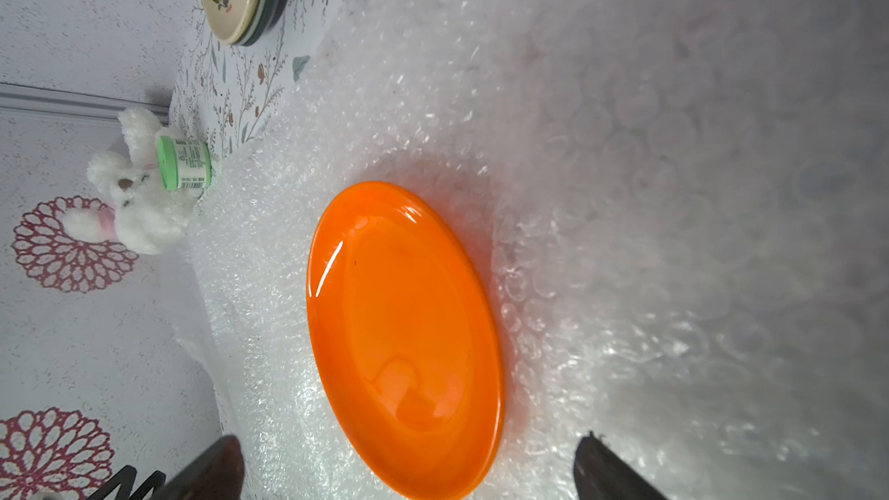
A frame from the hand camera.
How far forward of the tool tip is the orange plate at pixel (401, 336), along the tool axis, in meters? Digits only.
0.088
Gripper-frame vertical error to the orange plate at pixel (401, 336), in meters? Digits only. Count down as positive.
0.027
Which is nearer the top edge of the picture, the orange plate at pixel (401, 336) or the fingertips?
the orange plate at pixel (401, 336)
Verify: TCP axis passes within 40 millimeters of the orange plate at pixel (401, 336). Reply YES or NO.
YES
